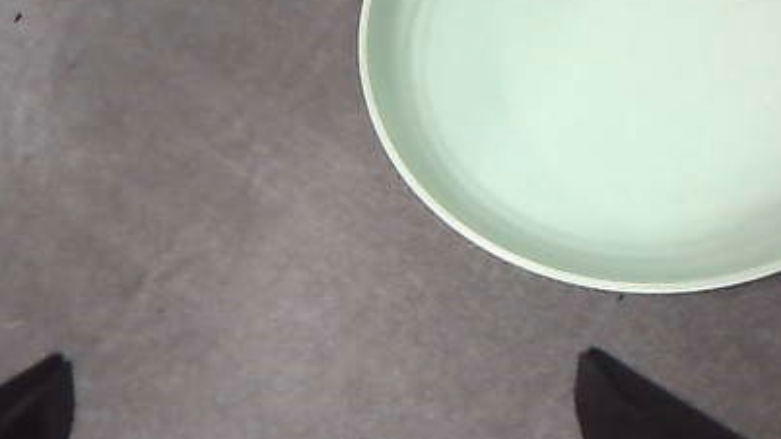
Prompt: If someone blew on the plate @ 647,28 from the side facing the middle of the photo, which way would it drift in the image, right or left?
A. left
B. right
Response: B.

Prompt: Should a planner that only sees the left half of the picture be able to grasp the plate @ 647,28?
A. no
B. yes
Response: A.

